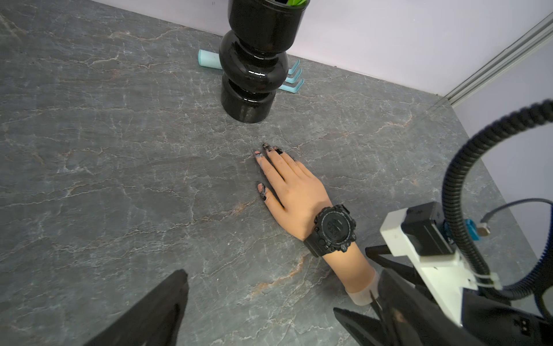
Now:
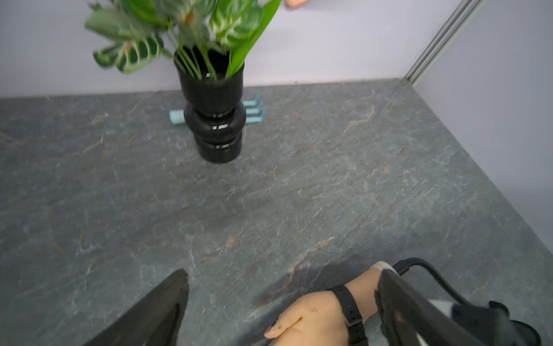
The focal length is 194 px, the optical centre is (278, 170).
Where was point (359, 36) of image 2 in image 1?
[416, 33]
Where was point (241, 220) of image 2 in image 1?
[254, 188]
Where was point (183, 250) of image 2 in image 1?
[183, 202]
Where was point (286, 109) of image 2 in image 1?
[322, 89]
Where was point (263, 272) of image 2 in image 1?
[269, 253]
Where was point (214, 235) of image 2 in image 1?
[221, 196]
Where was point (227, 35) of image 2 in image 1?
out of view
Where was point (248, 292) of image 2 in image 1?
[248, 270]
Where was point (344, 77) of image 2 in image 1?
[387, 76]
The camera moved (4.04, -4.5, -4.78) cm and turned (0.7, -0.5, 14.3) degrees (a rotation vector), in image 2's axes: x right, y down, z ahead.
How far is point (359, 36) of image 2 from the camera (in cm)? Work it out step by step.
In image 1: (416, 33)
Lens distortion: small, but non-square pixels can throw off triangulation
Depth ≈ 53.8 cm
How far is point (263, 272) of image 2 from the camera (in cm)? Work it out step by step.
In image 1: (269, 253)
Lens distortion: small, but non-square pixels can throw off triangulation
Depth ≈ 31.4 cm
